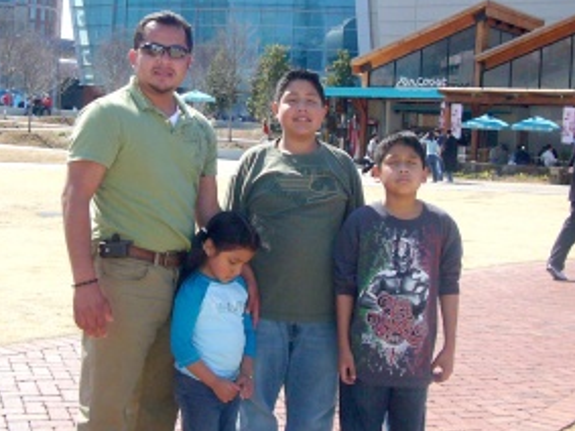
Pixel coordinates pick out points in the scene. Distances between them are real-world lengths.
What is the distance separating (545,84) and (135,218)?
124 feet

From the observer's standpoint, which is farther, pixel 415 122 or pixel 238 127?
pixel 238 127

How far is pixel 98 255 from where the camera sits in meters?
3.58

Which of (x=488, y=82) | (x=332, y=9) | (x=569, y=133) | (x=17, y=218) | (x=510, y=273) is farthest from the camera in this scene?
(x=332, y=9)

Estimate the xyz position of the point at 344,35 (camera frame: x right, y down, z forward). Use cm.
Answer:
(389, -1235, 7124)

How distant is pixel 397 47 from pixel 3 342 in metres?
37.0

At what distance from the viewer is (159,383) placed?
3.80 meters

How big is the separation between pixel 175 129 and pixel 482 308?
5.89m

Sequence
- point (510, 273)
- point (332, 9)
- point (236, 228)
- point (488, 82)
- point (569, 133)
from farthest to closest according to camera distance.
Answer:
point (332, 9), point (488, 82), point (569, 133), point (510, 273), point (236, 228)

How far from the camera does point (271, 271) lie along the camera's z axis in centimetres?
391

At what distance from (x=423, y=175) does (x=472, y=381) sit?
2.79 metres

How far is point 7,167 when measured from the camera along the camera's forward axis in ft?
91.0

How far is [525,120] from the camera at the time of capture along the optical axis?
36847mm

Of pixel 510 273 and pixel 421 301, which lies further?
pixel 510 273

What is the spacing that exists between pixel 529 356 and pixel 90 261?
4.53 metres

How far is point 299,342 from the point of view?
12.9 feet

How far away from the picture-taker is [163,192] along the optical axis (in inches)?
141

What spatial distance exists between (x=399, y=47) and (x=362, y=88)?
236cm

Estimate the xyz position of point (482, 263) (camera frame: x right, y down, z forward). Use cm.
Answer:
(223, 54, 1219)

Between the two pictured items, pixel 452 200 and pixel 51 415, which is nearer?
pixel 51 415

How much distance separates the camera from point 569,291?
1020cm

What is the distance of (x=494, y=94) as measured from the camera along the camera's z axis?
127 ft

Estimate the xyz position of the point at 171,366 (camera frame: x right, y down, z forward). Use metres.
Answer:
(-0.42, 0.55, 3.79)
